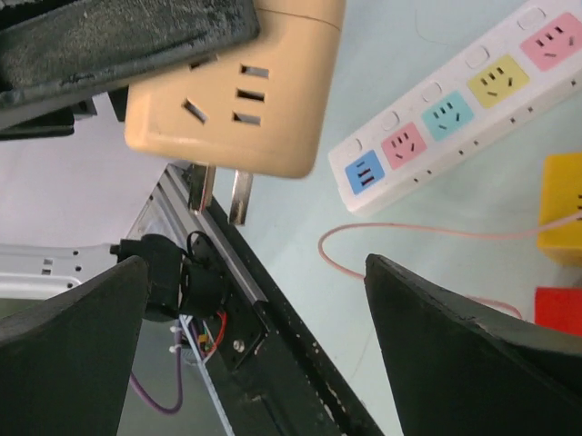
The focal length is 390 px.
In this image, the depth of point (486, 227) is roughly 320 mm.
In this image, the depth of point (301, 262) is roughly 438 mm.
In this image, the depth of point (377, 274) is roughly 137 mm.
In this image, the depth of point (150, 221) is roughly 702 mm.
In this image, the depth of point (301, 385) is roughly 391 mm.
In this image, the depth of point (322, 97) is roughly 105 mm.
